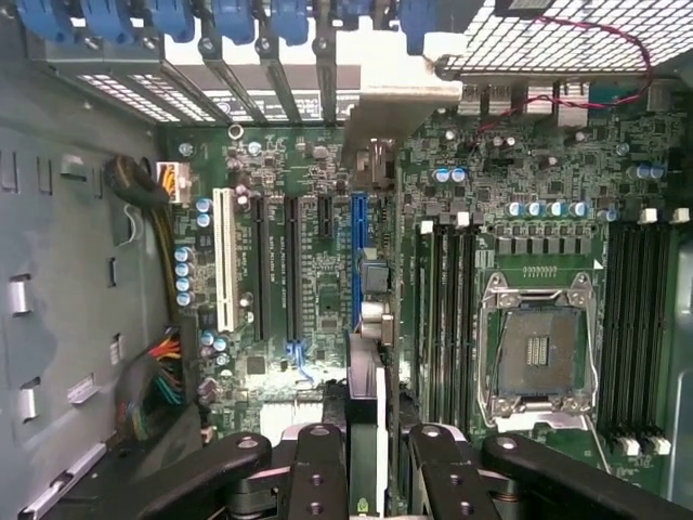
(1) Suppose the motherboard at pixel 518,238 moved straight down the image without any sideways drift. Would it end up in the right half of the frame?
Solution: yes
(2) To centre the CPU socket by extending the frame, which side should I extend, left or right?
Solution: right
